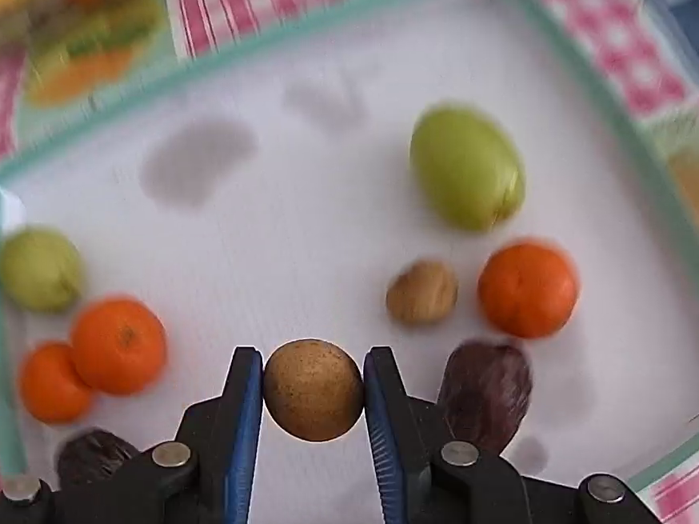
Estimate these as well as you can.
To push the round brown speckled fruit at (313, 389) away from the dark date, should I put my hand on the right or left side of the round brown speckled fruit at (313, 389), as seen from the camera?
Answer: Right.
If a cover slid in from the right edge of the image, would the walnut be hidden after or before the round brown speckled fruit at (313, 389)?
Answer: Before.
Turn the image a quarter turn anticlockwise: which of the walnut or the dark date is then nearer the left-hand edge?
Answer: The walnut.
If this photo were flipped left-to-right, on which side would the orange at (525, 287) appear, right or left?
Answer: Left.
